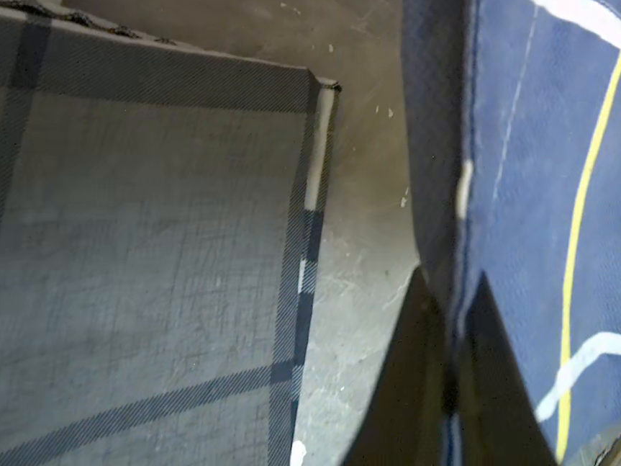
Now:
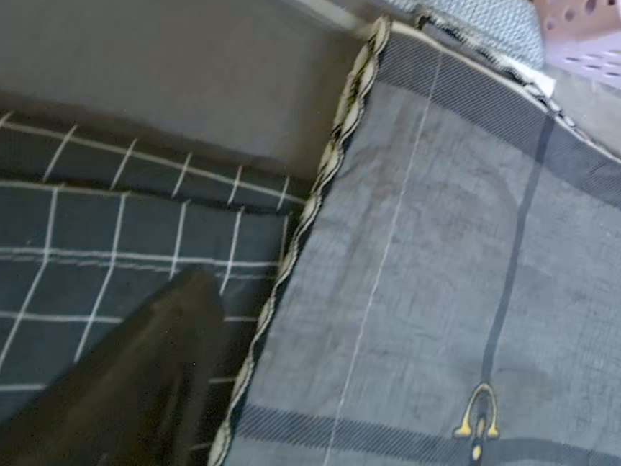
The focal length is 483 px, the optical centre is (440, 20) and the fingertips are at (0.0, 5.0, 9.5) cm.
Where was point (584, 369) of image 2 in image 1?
[191, 299]
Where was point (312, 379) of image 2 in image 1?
out of view
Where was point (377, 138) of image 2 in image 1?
out of view
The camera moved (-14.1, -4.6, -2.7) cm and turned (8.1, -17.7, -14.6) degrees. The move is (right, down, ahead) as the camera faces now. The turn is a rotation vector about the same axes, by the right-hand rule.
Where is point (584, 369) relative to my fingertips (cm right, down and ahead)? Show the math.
Same point in image 1: (191, 299)
Lens distortion: small
With the camera's turn undone = (191, 299) rotated by (-8.1, 17.7, 14.6) degrees = (280, 302)
Disparity in x = 280 − 584 = -304 px
Pixels from centre = 280 − 440 = -160 px
Depth = (focal length × move right − pixels from centre × move ahead) ÷ disparity = (483 × (-14.1) − (-160) × (-2.7)) ÷ (-304) = (-6810.3 − 432) ÷ (-304) = -7242.3 ÷ (-304) = 23.8 cm
Right of the camera ≈ 7.1 cm
Down from the camera ≈ 16.1 cm
From the fingertips = (right, down, depth) − fingertips = (7.1, 16.1, 23.8) − (0.0, 5.0, 9.5) = (7.1, 11.1, 14.3) cm
If I closed now, would that point be between the fingertips? no
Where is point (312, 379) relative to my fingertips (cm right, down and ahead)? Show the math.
Same point in image 1: out of view, so can't triangulate
Depth by eye ≈ 16.2 cm
Right of the camera ≈ -4.3 cm
Down from the camera ≈ 11.3 cm
From the fingertips = (right, down, depth) − fingertips = (-4.3, 11.3, 16.2) − (0.0, 5.0, 9.5) = (-4.3, 6.3, 6.7) cm
If I closed now, would that point be between the fingertips? no
